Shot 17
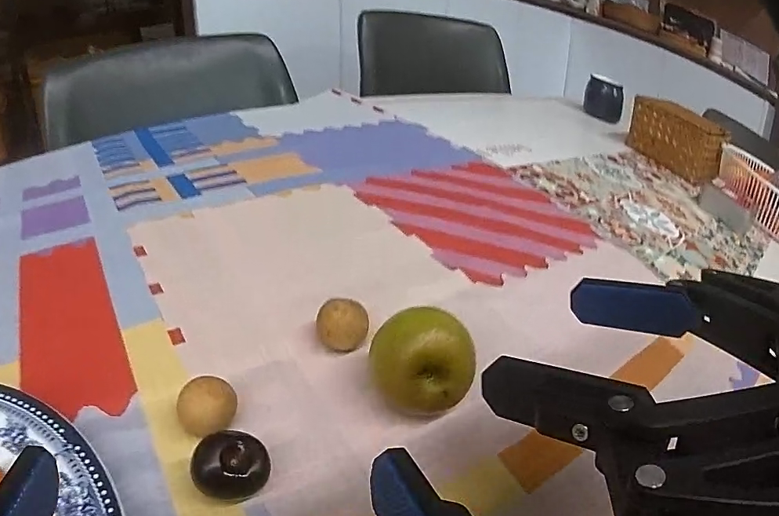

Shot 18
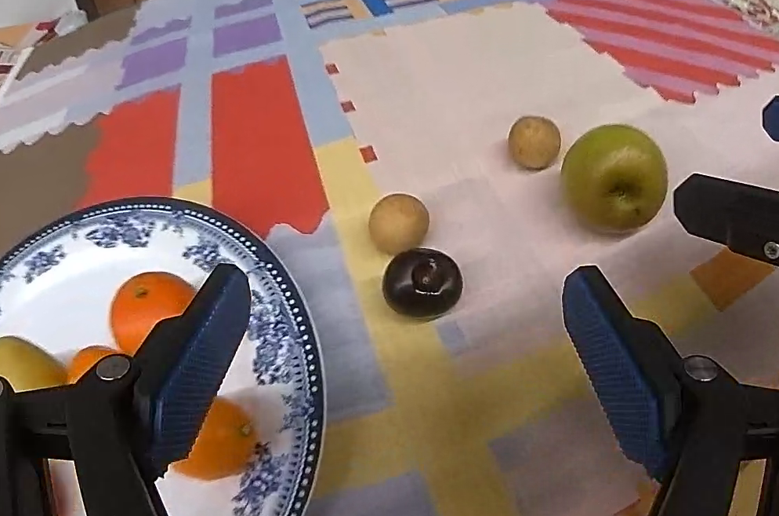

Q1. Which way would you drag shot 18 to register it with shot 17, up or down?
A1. down

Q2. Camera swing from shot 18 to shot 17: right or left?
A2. right

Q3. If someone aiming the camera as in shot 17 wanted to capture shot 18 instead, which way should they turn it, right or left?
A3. left

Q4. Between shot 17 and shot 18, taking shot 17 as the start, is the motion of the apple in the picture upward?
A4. yes

